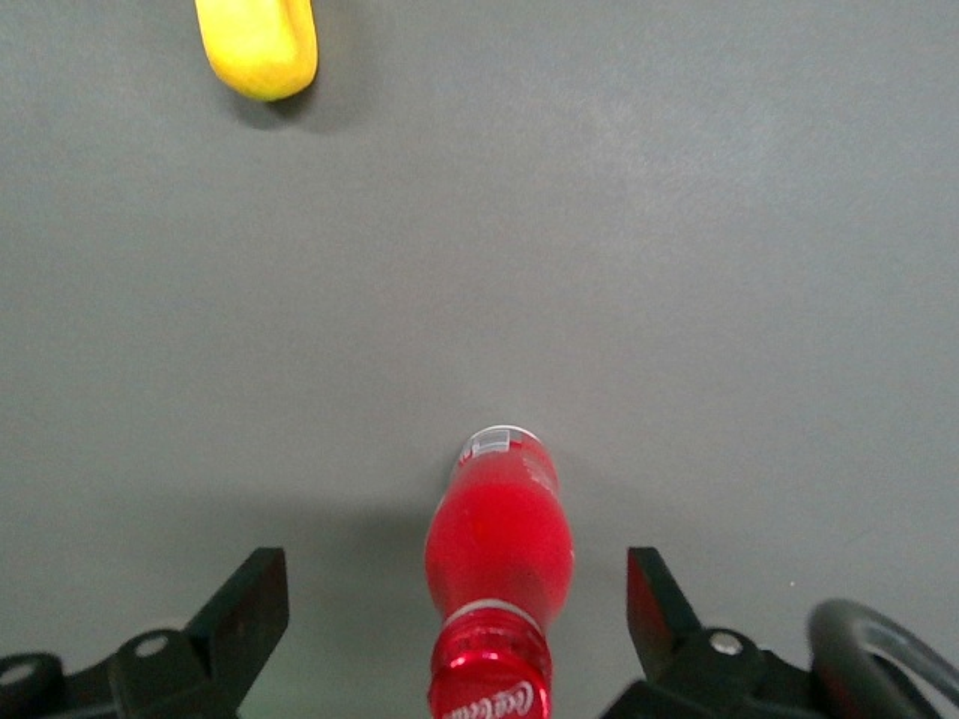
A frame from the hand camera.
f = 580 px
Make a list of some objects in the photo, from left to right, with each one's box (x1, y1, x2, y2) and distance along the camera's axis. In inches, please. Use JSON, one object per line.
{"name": "yellow plastic object", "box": [195, 0, 319, 102], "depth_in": 10.1}
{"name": "red coca-cola bottle", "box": [426, 425, 574, 719], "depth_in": 6.3}

